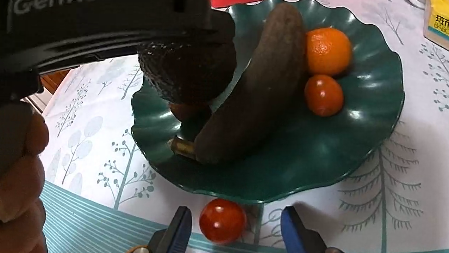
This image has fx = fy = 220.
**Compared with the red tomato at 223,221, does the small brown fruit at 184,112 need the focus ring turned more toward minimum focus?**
no

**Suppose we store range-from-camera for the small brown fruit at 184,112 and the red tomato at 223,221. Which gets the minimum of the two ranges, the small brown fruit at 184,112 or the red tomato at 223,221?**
the red tomato

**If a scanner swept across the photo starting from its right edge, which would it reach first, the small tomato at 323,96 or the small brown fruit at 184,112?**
the small tomato

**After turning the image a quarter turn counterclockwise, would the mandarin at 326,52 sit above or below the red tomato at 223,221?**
above

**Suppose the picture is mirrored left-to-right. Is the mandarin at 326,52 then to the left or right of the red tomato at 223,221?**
left

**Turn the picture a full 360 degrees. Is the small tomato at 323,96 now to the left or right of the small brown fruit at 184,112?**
right

